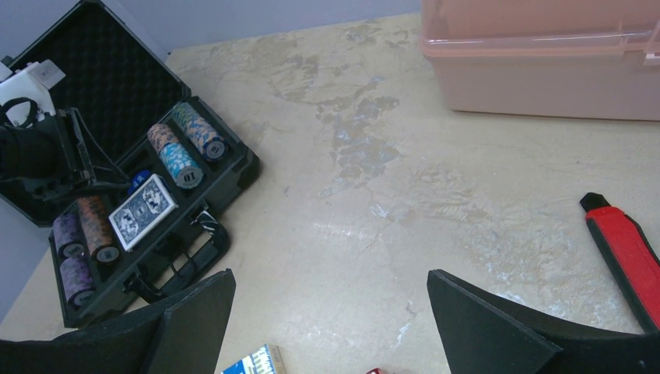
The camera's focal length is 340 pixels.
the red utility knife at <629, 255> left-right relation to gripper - right
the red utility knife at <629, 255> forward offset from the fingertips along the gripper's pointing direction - 80 mm
